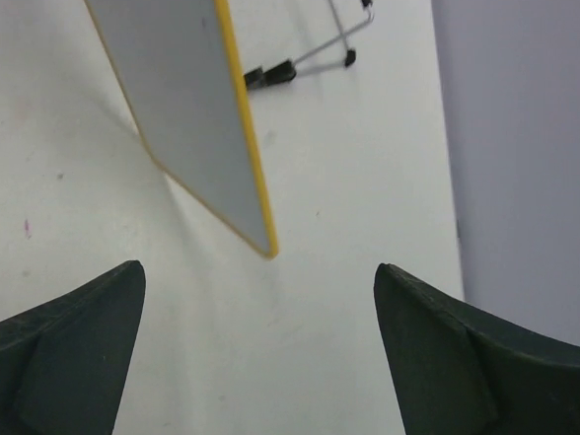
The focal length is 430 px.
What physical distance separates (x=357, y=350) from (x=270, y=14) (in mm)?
408

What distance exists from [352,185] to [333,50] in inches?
6.78

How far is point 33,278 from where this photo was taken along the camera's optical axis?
369 millimetres

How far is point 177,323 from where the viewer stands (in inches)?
16.41

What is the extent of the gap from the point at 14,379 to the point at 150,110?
1.006 feet

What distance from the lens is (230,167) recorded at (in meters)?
0.276

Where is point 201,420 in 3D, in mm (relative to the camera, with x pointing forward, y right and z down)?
(414, -87, 200)

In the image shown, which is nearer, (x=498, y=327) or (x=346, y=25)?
(x=498, y=327)

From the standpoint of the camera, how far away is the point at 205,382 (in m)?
0.421

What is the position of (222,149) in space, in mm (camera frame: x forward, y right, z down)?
(270, -43, -43)

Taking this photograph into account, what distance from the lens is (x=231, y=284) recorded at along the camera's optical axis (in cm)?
44.5

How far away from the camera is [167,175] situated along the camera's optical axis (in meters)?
0.430

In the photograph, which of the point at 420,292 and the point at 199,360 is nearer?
the point at 420,292

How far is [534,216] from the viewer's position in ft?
1.622

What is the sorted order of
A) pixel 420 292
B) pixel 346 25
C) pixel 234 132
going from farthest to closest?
pixel 346 25, pixel 234 132, pixel 420 292

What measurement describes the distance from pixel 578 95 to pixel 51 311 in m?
0.518

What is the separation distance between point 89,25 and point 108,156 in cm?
13.6

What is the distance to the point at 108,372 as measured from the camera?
0.371 feet

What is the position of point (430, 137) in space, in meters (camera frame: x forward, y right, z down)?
(0.585, 0.187, -0.107)

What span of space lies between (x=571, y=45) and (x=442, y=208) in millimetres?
224

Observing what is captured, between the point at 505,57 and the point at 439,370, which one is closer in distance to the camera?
the point at 439,370

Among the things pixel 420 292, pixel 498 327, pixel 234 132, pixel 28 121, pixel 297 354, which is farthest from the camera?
pixel 297 354

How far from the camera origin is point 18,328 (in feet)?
0.279
